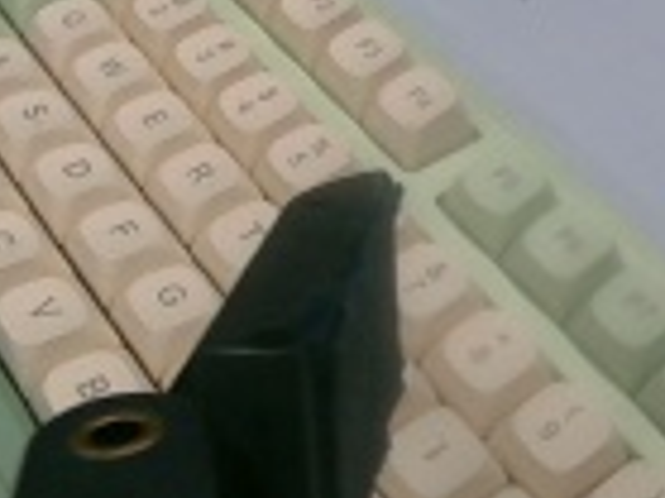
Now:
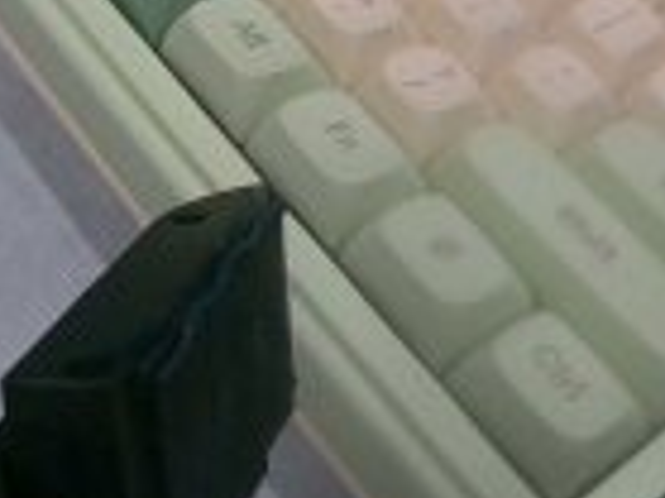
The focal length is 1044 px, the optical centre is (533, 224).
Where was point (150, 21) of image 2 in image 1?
out of view
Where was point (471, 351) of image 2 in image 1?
out of view
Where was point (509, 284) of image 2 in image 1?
out of view
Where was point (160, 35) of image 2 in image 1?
out of view
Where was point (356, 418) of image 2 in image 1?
out of view
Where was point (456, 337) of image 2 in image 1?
out of view
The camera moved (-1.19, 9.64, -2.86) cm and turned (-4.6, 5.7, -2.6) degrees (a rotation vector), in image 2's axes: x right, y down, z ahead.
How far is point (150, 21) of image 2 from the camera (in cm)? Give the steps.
Match in image 1: out of view, so can't triangulate
Depth ≈ 16.2 cm
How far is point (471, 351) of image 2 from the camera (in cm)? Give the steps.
Match in image 1: out of view, so can't triangulate
Depth ≈ 13.8 cm
